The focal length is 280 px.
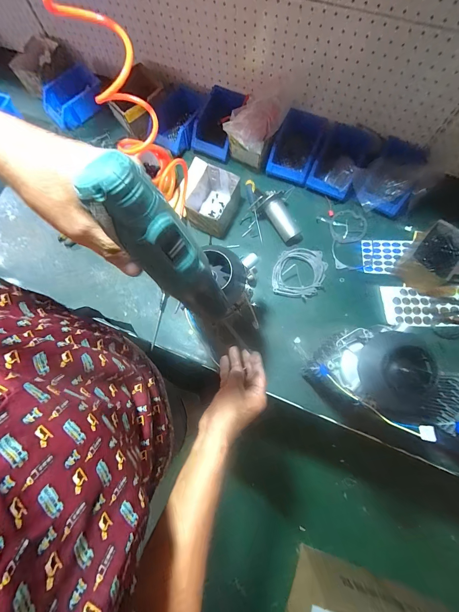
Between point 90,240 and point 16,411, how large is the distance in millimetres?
138

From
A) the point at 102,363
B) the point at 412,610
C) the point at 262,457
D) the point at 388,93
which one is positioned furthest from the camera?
the point at 262,457

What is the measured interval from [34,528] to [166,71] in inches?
42.72

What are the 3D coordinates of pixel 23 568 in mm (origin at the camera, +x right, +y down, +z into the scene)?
(-107, 137, 145)

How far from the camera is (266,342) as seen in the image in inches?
28.54

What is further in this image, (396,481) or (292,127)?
(396,481)

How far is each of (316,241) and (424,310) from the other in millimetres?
326

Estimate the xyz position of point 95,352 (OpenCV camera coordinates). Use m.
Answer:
(-0.149, 0.051, 0.309)

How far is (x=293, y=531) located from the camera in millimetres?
1198

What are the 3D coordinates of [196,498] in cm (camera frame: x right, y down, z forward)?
(-4.1, 24.1, 34.7)

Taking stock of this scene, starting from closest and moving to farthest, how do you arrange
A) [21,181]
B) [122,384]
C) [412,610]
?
[21,181]
[122,384]
[412,610]

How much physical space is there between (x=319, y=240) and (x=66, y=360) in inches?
27.24

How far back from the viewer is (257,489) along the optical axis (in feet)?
4.302

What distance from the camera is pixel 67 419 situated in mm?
216

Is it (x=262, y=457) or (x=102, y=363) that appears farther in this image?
(x=262, y=457)

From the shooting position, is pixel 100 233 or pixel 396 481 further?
pixel 396 481

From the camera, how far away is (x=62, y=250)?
805mm

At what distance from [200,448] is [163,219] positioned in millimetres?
321

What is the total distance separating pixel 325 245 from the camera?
0.769 meters

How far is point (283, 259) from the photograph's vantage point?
2.486ft

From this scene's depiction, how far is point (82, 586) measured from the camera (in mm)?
174

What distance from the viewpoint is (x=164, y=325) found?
0.742 m

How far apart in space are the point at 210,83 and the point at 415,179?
63.9 cm
